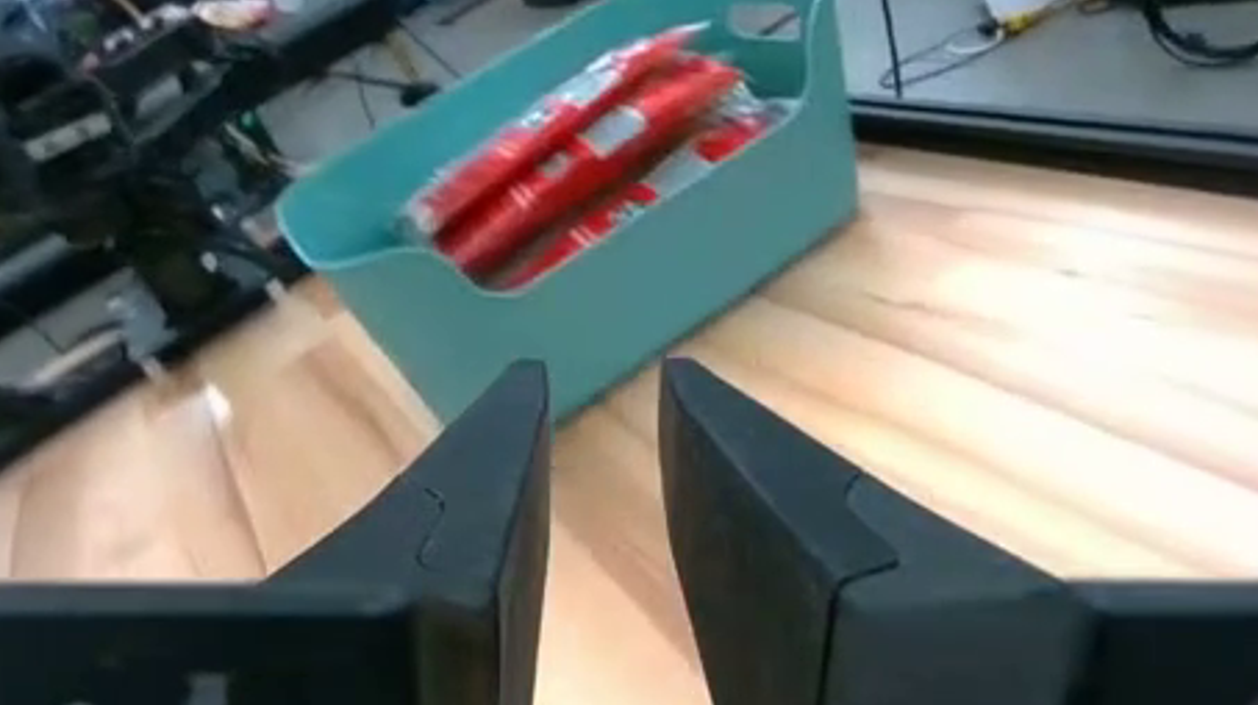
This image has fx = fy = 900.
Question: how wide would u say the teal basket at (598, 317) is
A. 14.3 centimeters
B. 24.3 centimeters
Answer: B. 24.3 centimeters

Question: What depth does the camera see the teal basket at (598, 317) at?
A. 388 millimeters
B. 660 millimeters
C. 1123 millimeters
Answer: A. 388 millimeters

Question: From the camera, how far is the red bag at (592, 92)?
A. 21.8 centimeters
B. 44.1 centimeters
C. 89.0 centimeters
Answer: B. 44.1 centimeters

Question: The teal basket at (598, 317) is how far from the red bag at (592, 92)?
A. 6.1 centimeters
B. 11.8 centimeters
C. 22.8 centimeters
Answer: B. 11.8 centimeters

